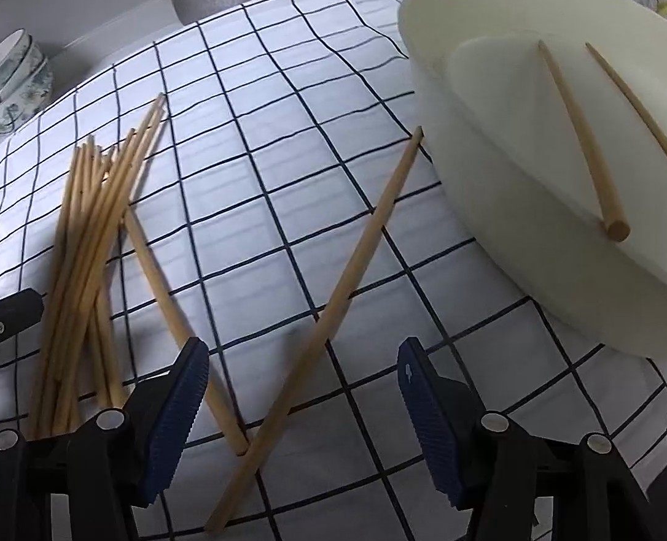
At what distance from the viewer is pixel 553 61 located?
0.678 feet

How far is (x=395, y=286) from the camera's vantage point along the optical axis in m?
0.173

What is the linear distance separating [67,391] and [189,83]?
0.849 feet

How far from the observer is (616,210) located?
0.079 metres

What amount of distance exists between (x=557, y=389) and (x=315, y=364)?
0.109 meters

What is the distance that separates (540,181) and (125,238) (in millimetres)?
217

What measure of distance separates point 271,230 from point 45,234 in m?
0.182

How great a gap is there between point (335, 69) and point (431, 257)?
17.3 cm

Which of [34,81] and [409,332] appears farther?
[34,81]

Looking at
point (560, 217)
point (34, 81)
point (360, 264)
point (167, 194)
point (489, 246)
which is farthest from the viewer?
point (34, 81)

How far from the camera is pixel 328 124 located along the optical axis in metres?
0.230

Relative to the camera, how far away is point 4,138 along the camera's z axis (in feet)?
0.963

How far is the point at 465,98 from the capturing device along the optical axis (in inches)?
7.78

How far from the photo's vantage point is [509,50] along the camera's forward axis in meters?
0.220

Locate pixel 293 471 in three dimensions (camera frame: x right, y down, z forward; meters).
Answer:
(-0.015, 0.081, 0.136)

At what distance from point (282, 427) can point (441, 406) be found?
85 mm

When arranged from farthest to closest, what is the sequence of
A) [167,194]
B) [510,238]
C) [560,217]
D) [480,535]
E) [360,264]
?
[167,194] > [360,264] > [510,238] > [560,217] > [480,535]

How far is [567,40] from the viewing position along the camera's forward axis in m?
0.223

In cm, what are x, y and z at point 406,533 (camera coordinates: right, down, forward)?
(3.0, 10.0, 11.7)

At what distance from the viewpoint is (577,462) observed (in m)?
0.062

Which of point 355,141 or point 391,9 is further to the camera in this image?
point 391,9

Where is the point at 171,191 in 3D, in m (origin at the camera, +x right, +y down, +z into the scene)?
(-0.102, -0.050, 0.220)

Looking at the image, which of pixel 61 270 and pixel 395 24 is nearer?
pixel 61 270
